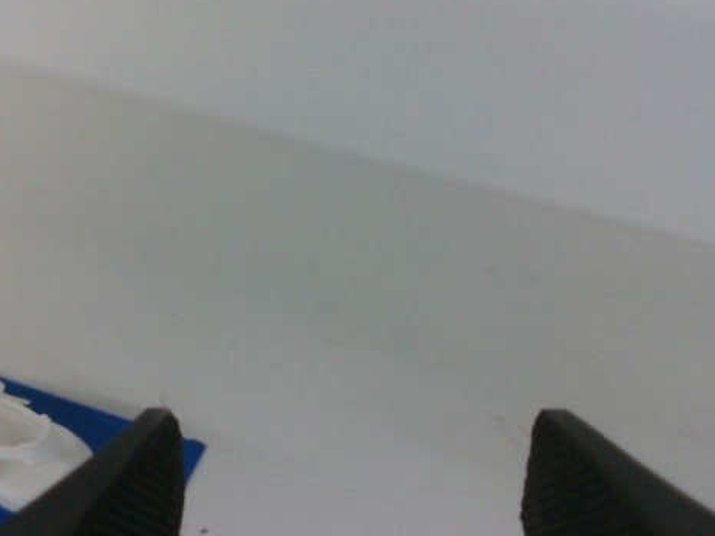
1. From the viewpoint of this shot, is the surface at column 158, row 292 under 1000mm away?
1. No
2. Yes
2. Yes
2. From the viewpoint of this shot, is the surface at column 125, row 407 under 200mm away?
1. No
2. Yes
1. No
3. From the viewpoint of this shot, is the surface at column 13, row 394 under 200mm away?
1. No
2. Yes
1. No
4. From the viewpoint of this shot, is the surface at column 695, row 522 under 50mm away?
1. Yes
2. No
2. No
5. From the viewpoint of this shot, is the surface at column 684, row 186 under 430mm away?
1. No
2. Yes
1. No
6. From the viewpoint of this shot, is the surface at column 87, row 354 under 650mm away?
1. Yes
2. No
1. Yes
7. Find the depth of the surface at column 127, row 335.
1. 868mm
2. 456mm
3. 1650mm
2. 456mm
